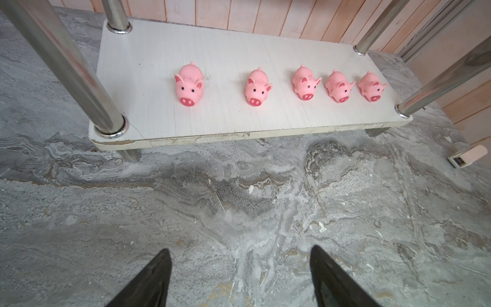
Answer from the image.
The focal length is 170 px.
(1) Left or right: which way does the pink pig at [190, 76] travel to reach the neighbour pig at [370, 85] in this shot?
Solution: right
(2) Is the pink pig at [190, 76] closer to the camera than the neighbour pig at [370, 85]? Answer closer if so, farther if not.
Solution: closer
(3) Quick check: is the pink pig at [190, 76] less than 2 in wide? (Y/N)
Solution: Y
